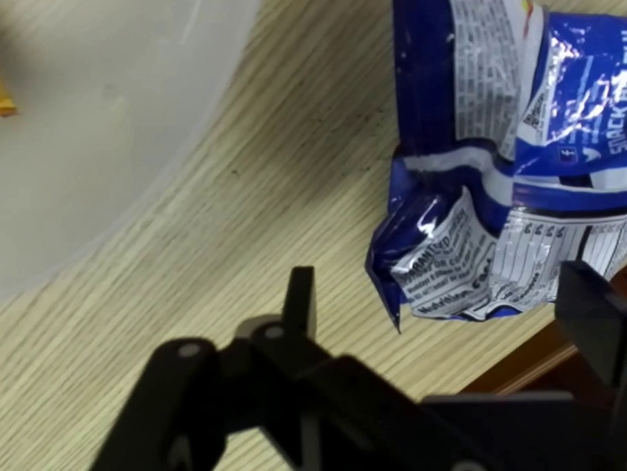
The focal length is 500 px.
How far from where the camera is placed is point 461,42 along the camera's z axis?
0.373ft

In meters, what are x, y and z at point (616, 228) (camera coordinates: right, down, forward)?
(0.104, -0.002, 0.165)

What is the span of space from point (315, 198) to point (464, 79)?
9.7 centimetres

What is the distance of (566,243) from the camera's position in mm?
164

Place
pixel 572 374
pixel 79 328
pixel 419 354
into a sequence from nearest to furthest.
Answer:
pixel 79 328, pixel 419 354, pixel 572 374

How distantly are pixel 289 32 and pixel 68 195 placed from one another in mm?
90

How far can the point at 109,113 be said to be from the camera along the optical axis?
169mm

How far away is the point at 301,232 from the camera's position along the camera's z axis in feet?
0.698

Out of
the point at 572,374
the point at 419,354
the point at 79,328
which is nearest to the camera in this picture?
the point at 79,328

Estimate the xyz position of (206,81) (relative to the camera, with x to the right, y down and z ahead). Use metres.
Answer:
(-0.021, -0.030, 0.099)

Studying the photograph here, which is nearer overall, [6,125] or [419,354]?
[6,125]

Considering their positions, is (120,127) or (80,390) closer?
(120,127)

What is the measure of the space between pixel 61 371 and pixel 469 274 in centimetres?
19.0

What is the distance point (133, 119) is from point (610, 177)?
0.510 feet

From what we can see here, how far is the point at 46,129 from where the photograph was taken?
16.6 cm

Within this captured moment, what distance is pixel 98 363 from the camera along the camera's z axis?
0.235 metres

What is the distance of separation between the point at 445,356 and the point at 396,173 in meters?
0.132

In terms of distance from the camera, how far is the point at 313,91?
18.4 cm

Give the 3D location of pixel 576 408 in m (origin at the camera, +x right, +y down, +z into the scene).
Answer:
(0.047, 0.031, 0.087)

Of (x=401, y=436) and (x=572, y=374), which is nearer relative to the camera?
(x=401, y=436)

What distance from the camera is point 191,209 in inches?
7.99

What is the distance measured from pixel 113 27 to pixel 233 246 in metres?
0.091

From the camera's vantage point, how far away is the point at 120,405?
25.0 cm
